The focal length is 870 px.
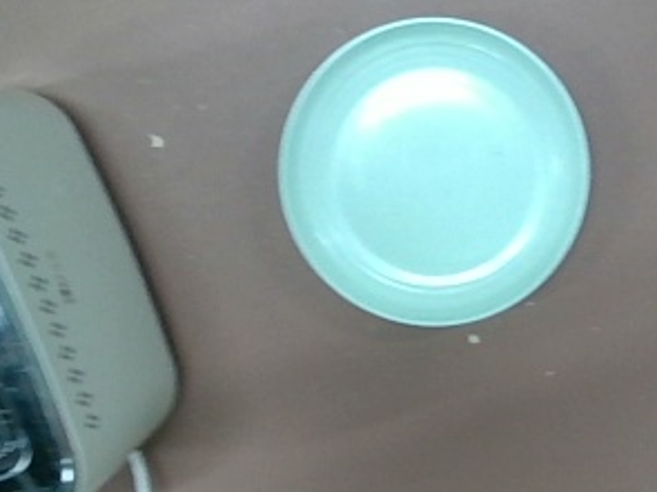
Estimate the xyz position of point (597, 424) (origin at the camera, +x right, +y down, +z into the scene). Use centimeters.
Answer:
(18.9, 12.5, 58.7)

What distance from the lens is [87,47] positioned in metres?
0.60

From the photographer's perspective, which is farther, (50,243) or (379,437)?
(379,437)

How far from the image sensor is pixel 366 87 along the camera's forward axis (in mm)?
565

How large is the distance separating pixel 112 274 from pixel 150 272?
5.7 cm

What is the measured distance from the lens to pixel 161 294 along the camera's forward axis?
618 millimetres

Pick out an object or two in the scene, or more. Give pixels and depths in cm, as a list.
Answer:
- mint-green plate [435, 172]: 57.1 cm

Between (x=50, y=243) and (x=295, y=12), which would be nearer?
(x=50, y=243)

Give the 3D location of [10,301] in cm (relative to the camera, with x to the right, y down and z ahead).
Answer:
(-15.5, 2.7, 44.4)

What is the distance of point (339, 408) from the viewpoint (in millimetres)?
613

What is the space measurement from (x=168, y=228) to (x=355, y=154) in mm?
141

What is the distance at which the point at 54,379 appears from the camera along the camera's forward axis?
0.46m

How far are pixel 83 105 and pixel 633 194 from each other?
376 millimetres

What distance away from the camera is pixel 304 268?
1.973 feet

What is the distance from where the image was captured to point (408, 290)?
1.903 feet

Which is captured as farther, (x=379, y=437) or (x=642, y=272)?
(x=379, y=437)

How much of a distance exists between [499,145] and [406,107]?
0.218ft

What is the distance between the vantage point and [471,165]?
56.6 centimetres
